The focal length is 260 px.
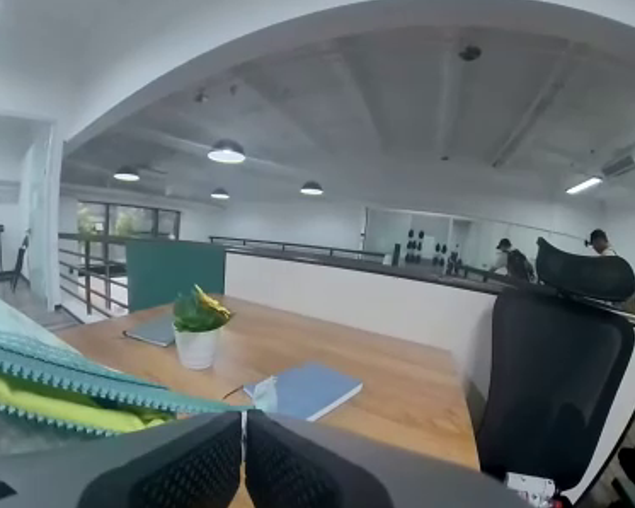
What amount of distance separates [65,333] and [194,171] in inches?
207.82

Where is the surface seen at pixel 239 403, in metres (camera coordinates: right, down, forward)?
(-0.129, 0.267, 0.397)

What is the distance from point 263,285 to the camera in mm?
1052

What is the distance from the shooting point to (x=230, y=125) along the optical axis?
431.7 cm

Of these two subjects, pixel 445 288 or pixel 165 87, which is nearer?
pixel 445 288

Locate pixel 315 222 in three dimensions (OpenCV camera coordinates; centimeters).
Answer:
(-2.8, -72.3, 601.0)

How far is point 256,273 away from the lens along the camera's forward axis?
1.06 metres

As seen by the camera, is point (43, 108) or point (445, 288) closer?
point (445, 288)

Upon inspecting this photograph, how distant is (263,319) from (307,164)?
5.39 metres

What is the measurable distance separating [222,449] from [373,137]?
18.460 feet

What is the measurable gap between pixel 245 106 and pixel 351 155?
101.42 inches

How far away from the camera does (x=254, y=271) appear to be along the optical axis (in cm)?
106.3

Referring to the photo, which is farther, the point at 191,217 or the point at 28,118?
the point at 191,217

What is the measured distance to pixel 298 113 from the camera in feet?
14.07

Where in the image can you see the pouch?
[5,365]

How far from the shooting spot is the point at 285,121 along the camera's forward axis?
4491 millimetres

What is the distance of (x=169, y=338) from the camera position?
0.58 meters

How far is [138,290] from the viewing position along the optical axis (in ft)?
3.87
